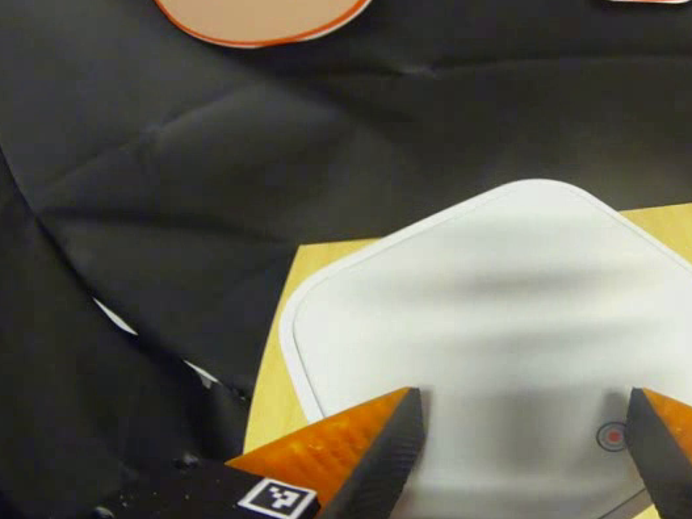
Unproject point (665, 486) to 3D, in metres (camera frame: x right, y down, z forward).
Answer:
(0.077, 0.077, 0.076)

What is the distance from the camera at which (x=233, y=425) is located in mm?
886

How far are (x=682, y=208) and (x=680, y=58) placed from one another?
1.184 feet

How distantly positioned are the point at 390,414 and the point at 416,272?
133mm

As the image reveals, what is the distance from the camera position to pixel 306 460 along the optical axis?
0.107m

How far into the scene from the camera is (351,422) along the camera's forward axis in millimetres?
132

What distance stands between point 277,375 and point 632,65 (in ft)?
2.172

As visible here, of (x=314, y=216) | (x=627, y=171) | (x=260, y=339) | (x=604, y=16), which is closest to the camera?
(x=604, y=16)

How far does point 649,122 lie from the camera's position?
15.55 inches

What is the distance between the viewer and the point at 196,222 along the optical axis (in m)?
0.674

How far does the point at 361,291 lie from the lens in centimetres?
25.9

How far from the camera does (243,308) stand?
85.5 centimetres

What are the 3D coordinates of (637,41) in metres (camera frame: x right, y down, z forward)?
(0.276, -0.260, 0.299)

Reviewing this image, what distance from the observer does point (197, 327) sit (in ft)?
2.798

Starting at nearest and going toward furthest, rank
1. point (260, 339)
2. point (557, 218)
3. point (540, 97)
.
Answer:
point (557, 218) < point (540, 97) < point (260, 339)

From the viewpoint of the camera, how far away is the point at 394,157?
53.7cm

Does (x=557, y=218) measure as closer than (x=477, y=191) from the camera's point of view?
Yes

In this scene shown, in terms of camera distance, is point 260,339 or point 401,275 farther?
point 260,339

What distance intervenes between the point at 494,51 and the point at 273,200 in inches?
15.98

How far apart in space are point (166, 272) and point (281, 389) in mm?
326

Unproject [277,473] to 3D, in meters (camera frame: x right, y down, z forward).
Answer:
(-0.024, 0.062, 0.098)

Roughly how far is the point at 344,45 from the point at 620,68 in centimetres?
30.3

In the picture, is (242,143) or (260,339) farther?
(260,339)
